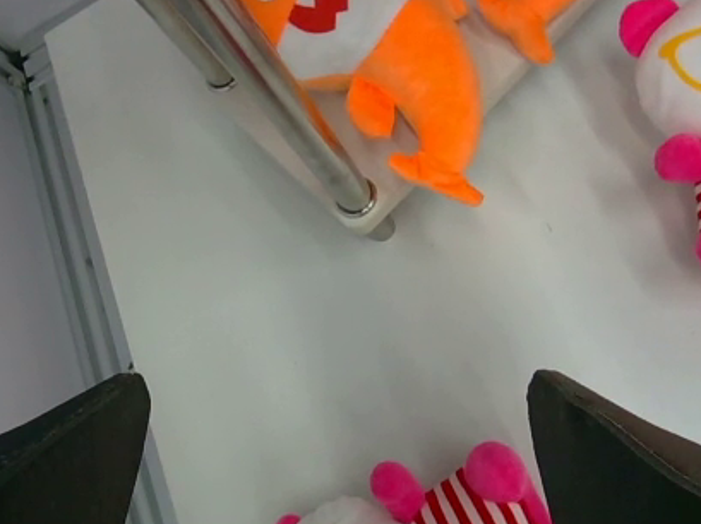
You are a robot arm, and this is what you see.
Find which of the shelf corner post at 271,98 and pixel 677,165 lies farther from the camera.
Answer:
pixel 677,165
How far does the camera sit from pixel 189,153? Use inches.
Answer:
23.7 inches
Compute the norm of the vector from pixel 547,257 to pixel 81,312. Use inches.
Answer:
16.3 inches
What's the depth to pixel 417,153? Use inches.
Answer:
17.5 inches
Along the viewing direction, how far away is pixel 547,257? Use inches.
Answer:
19.0 inches
